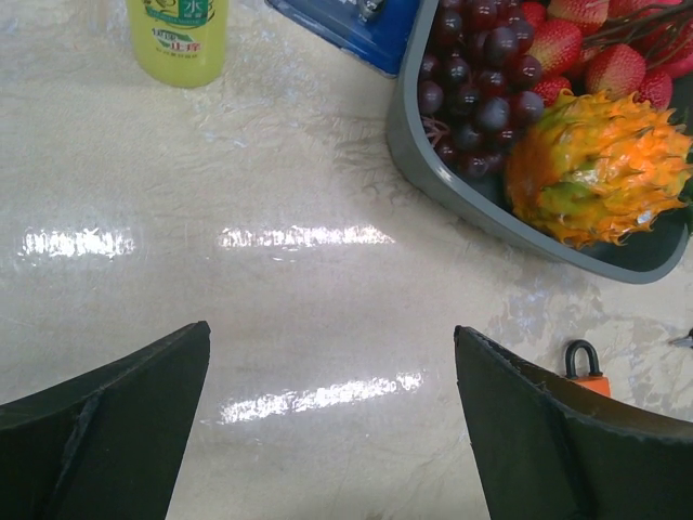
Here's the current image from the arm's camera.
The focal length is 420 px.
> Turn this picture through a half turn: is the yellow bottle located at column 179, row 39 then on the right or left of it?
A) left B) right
B
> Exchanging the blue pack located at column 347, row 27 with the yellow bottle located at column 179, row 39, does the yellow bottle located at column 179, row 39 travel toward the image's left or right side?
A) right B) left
A
